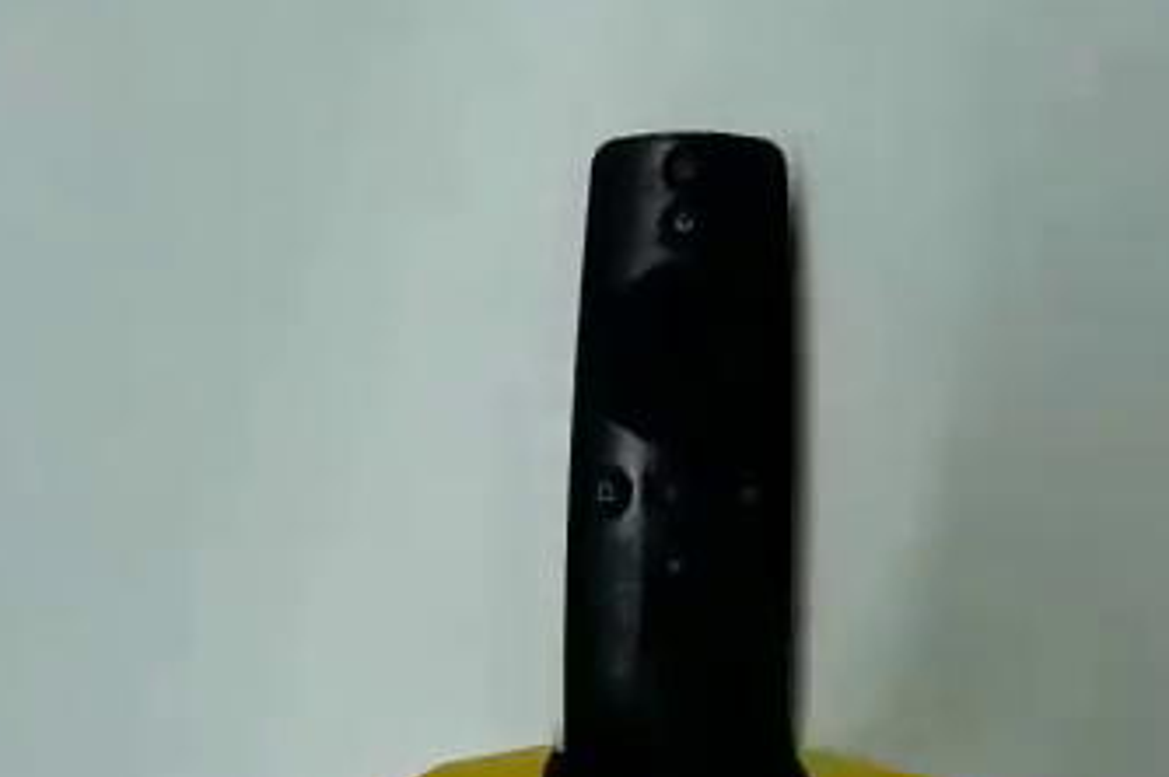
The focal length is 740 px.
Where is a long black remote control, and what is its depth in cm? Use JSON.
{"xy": [677, 771], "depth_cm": 10.1}
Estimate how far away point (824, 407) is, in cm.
13.8
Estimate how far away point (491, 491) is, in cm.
13.8
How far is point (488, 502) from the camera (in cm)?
13.8
